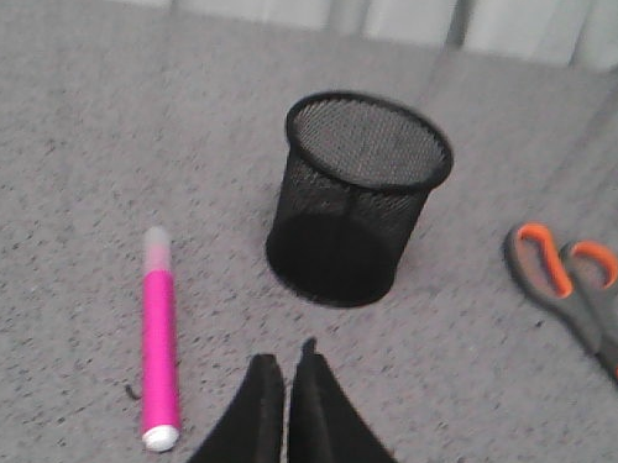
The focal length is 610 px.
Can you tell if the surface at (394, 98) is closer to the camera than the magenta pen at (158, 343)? no
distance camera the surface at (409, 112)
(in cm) 34 cm
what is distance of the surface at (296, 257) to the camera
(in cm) 34 cm
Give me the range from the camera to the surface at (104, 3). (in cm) 55 cm
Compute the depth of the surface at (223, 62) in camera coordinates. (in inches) 21 in
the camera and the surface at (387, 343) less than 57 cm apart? yes
